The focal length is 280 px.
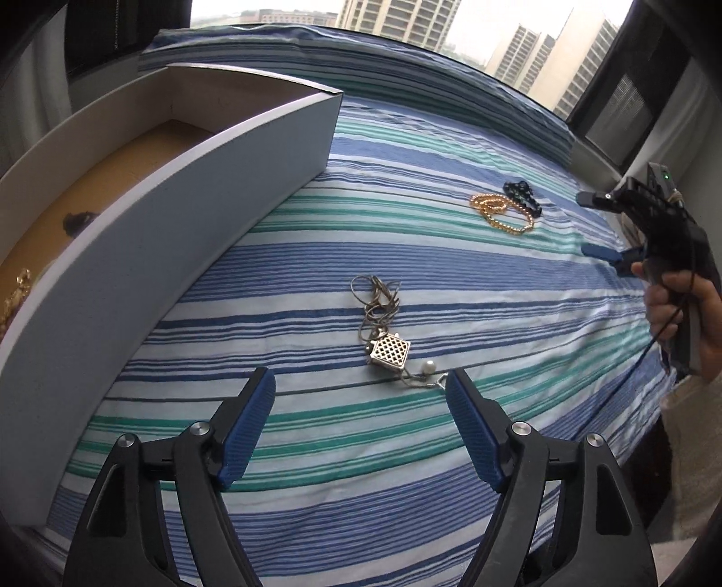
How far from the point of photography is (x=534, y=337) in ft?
0.82

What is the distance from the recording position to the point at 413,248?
0.27 m

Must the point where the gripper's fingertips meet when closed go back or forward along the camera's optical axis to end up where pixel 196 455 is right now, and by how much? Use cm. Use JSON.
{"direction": "back", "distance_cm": 7.1}

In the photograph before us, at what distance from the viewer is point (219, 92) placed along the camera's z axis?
0.24m

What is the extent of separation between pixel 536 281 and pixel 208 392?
0.36 m

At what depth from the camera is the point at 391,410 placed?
0.604ft

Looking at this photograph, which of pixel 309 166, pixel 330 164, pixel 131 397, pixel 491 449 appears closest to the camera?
pixel 491 449

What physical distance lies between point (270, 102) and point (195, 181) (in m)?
0.17

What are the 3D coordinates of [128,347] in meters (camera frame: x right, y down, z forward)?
(-0.161, 0.034, 0.144)

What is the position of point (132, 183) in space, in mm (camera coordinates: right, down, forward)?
(-266, -135, 225)

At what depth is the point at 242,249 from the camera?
220 millimetres

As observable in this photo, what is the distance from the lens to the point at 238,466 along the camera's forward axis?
70mm

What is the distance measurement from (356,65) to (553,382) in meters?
0.62

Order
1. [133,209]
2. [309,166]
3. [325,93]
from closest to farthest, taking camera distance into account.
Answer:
1. [133,209]
2. [325,93]
3. [309,166]

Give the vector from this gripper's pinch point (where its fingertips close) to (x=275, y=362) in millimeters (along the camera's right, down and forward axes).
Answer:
(-56, 8, 50)

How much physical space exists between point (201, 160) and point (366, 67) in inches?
19.74

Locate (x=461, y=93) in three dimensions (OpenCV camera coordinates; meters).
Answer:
(0.242, -0.481, 0.491)

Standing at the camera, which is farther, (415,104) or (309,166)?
(415,104)

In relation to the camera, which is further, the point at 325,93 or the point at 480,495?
the point at 325,93

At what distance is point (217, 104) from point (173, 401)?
345 millimetres

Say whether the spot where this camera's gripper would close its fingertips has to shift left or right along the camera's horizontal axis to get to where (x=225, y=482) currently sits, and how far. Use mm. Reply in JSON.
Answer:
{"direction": "left", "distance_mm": 37}

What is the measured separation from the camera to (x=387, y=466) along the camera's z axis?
16.2 cm

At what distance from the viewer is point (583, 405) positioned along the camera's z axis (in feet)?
0.73

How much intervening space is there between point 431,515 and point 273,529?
0.351 feet

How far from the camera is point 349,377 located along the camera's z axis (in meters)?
0.19

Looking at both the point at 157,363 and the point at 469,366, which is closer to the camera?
the point at 157,363

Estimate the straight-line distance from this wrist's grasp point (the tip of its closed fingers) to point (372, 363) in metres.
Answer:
0.07
